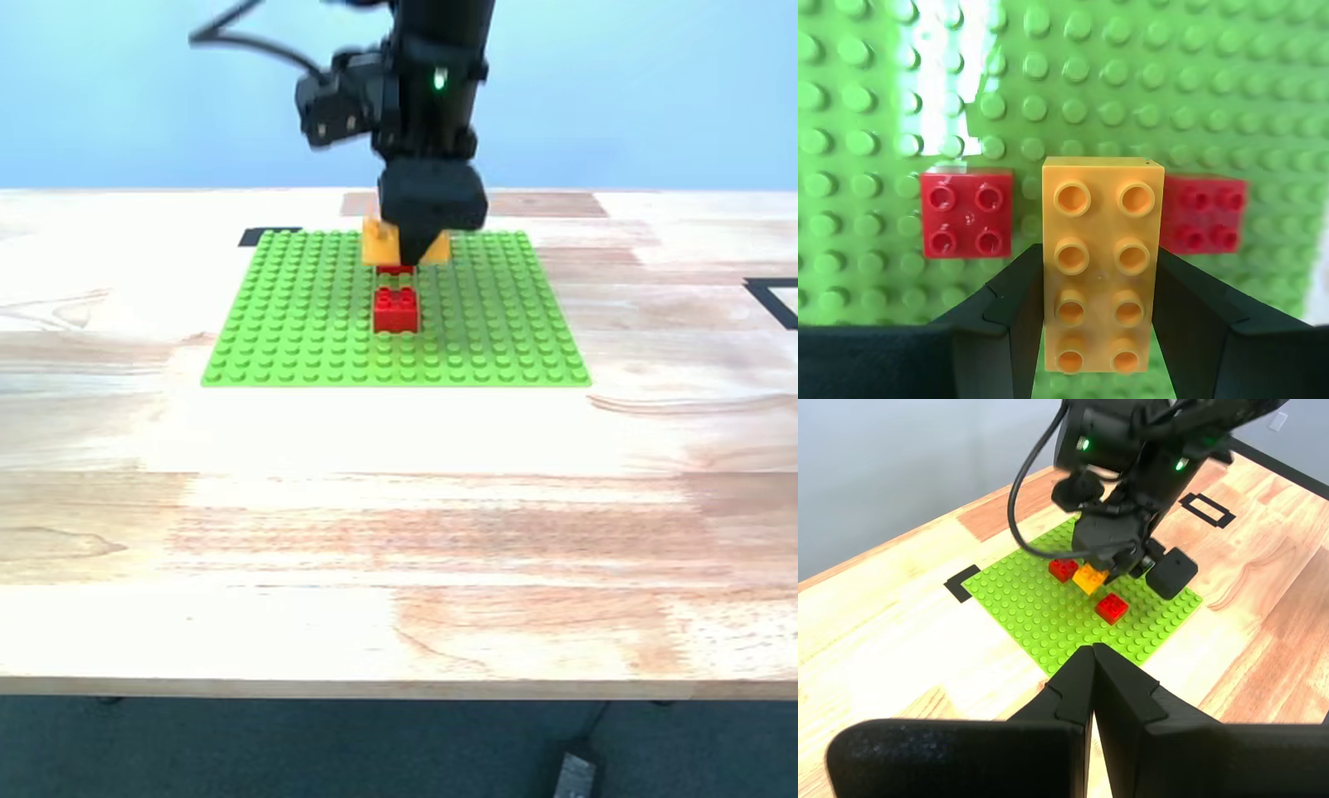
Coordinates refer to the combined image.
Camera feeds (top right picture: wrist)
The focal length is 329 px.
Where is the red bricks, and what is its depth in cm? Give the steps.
Pixel: (966, 214)
Opposite edges: (922, 213), (1011, 213)
Apparent span = 1011 - 922 = 89 px
True span: about 3.2 cm
Distance = focal length * true span / apparent span = 329 * 3.2 / 89 = 11.8 cm
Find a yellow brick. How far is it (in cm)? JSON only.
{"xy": [1101, 258], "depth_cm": 9.4}
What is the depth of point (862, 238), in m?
0.136
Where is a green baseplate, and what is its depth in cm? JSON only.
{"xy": [1130, 83], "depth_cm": 13.8}
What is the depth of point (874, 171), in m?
0.131
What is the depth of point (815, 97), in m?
0.120
